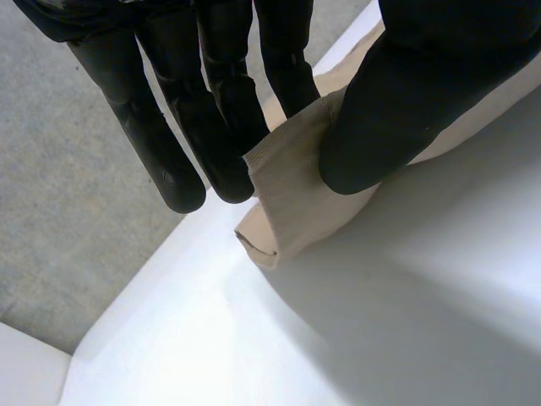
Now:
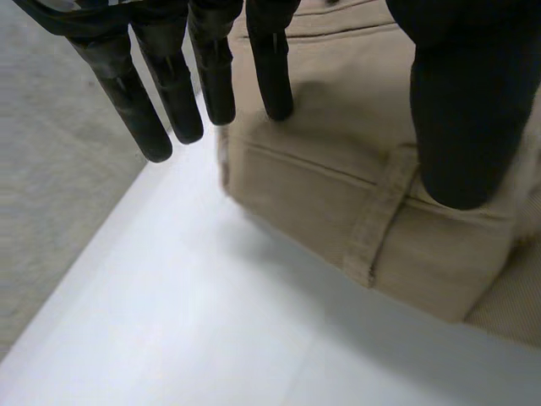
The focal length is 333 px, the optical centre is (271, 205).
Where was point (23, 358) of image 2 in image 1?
[168, 257]
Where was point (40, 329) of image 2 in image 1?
[180, 239]
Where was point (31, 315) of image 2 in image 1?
[167, 233]
